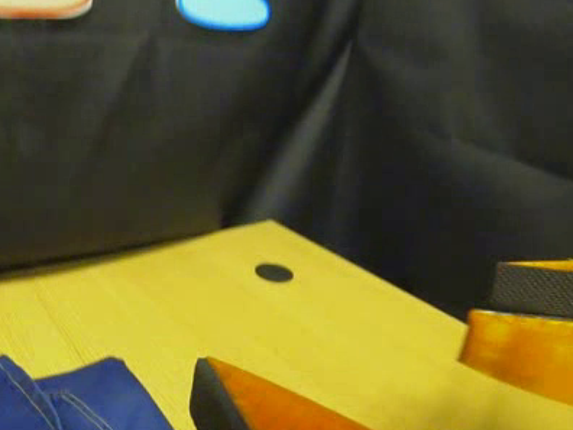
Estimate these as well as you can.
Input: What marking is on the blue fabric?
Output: It has light-coloured lines of stitching.
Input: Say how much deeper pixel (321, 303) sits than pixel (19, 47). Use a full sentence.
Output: Pixel (321, 303) sits deeper in the scene than pixel (19, 47), by 18.5 centimeters.
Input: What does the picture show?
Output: A light wooden table in front of a black fabric backdrop, with blue fabric at the lower left and orange and black gripper parts at the edges.
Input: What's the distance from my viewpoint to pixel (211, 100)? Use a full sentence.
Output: From the lens, pixel (211, 100) is about 56.8 centimeters away.
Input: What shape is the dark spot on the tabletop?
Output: Round, seen as an oval
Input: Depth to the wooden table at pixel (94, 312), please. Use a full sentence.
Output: The distance from the camera to the wooden table at pixel (94, 312) comes out to 42.7 centimeters.
